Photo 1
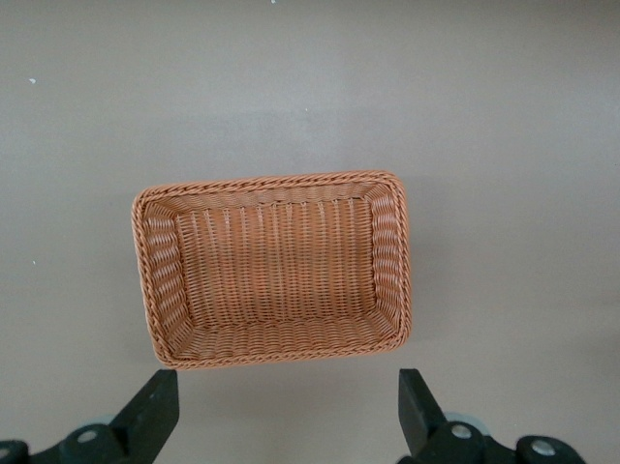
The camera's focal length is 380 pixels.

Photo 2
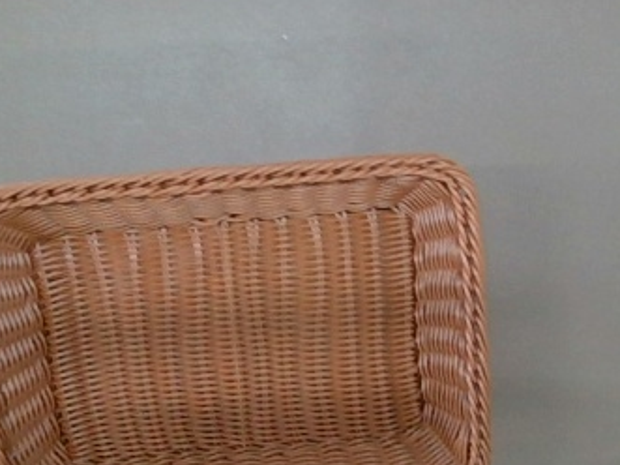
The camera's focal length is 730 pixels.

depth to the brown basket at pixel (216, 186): 18.4 in
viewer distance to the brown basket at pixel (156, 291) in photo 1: 18.9 in
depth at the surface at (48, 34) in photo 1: 18.7 in
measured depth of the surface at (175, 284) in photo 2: 20.6 in
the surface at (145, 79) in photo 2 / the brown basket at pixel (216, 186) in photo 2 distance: 4.2 in
